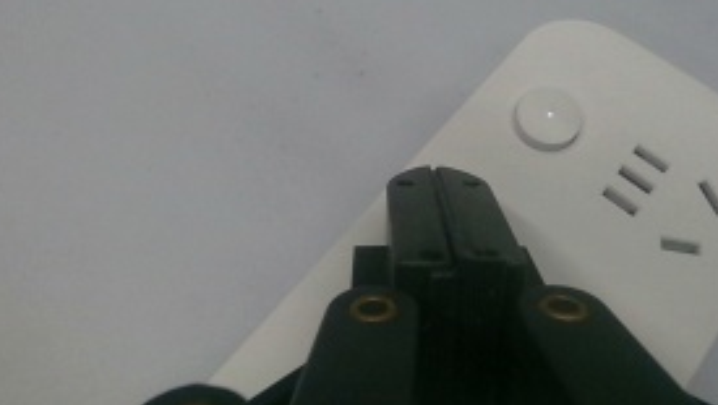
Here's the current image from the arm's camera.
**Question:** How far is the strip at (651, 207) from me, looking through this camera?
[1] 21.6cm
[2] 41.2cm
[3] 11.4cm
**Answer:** [3]

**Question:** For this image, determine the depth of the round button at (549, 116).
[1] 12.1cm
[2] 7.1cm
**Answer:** [1]

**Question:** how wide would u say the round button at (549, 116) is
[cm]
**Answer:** 1.5cm

